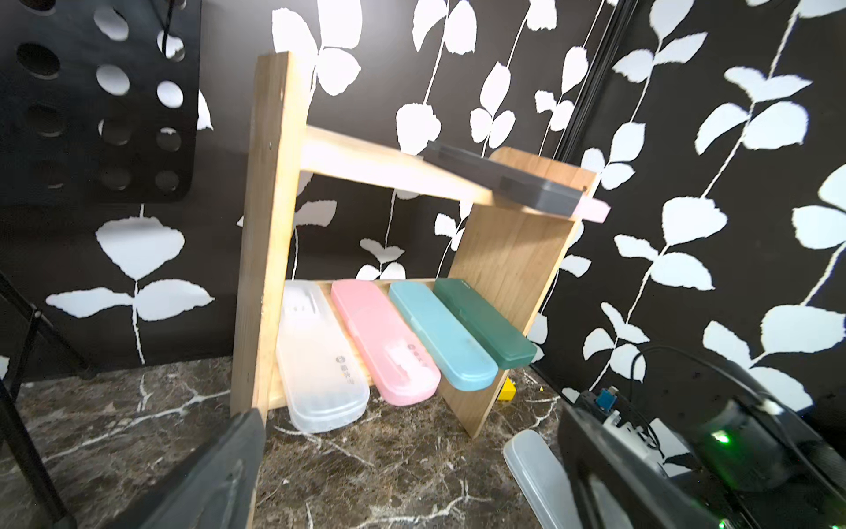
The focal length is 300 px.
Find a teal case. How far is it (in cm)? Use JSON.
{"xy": [509, 348], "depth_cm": 42.2}
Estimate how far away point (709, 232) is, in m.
0.60
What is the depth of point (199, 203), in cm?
47.0
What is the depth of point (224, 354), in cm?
56.4
